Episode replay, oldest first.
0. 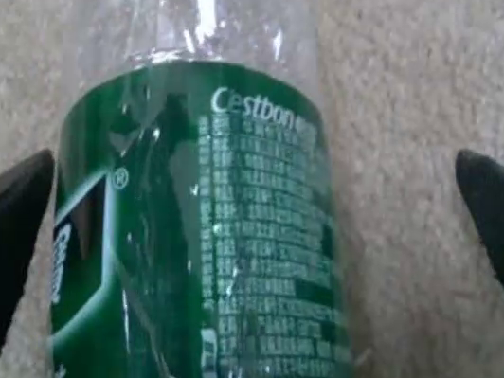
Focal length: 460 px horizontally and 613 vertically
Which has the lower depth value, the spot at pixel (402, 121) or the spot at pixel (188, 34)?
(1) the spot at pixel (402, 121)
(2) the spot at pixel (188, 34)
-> 2
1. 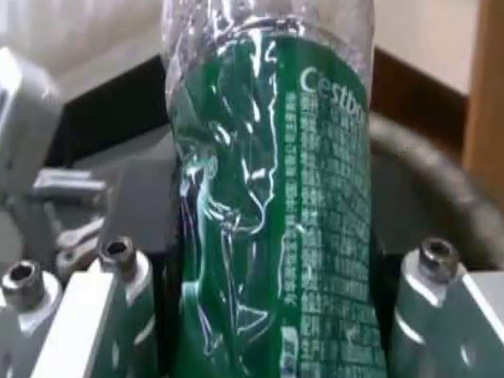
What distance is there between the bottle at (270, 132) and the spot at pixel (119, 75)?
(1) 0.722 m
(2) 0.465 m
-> 1
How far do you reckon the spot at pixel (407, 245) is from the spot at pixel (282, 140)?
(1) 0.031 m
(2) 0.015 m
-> 1
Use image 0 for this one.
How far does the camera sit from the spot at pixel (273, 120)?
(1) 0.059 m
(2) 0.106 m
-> 2
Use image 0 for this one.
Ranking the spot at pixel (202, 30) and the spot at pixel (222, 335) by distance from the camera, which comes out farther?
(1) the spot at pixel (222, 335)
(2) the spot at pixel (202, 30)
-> 2
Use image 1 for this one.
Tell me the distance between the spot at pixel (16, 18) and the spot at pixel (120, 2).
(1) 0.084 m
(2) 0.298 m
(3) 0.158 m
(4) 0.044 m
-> 3
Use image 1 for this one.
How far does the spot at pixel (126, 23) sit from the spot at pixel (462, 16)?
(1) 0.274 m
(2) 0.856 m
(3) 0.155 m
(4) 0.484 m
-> 4
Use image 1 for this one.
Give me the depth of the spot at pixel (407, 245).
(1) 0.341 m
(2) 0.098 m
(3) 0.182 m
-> 2
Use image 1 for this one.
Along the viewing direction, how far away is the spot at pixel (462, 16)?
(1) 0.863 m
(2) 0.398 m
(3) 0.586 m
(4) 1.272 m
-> 3
